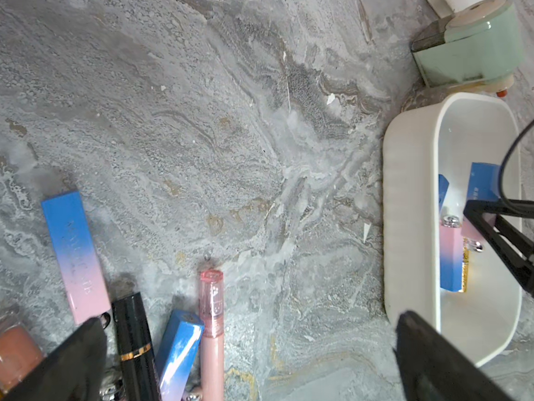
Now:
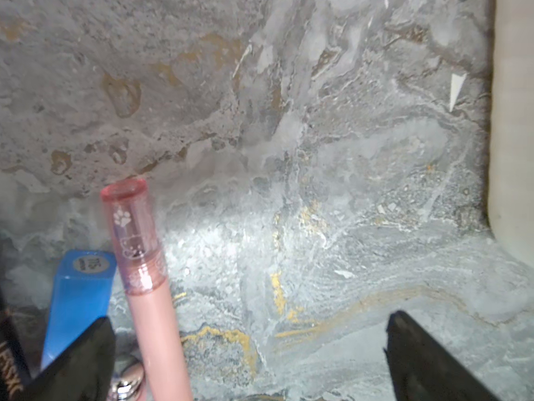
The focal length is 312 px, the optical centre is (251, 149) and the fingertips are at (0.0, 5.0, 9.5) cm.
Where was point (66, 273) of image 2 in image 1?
[181, 320]
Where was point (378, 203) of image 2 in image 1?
[328, 293]
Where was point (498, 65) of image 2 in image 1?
[386, 221]
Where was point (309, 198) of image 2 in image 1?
[294, 287]
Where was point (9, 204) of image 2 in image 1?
[151, 279]
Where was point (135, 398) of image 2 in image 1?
out of view
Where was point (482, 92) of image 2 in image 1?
[379, 233]
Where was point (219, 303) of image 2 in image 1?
[241, 352]
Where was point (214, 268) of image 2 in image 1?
[242, 328]
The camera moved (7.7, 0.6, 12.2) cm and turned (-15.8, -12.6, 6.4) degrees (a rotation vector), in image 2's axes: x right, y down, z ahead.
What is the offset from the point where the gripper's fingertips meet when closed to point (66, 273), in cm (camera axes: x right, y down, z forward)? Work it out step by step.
In image 1: (181, 320)
Lens distortion: small
Corrected for the turn = (181, 320) rotated by (15.8, 12.6, -6.4) degrees = (267, 221)
Disparity in x = 267 − 66 = 201 px
Pixels from centre = 267 − 251 = 16 px
Depth = (focal length × move right − pixels from centre × move ahead) / disparity = (312 × 7.7 − 16 × 12.2) / 201 = (2402.4 − 195.2) / 201 = 2207.2 / 201 = 11.0 cm
Right of the camera ≈ -6.5 cm
Down from the camera ≈ 4.0 cm
From the fingertips = (right, down, depth) − fingertips = (-6.5, 4.0, 11.0) − (0.0, 5.0, 9.5) = (-6.5, -1.0, 1.5) cm
Between the fingers? no
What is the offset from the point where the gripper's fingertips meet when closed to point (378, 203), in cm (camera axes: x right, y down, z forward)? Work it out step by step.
In image 1: (328, 293)
Lens distortion: small
Corrected for the turn = (328, 293) rotated by (15.8, 12.6, -6.4) degrees = (408, 193)
Disparity in x = 408 − 378 = 30 px
Pixels from centre = 408 − 251 = 157 px
Depth = (focal length × move right − pixels from centre × move ahead) / disparity = (312 × 7.7 − 157 × 12.2) / 30 = (2402.4 − 1915.4) / 30 = 487 / 30 = 16.2 cm
Right of the camera ≈ 6.6 cm
Down from the camera ≈ 2.5 cm
From the fingertips = (right, down, depth) − fingertips = (6.6, 2.5, 16.2) − (0.0, 5.0, 9.5) = (6.6, -2.5, 6.7) cm
Between the fingers? no
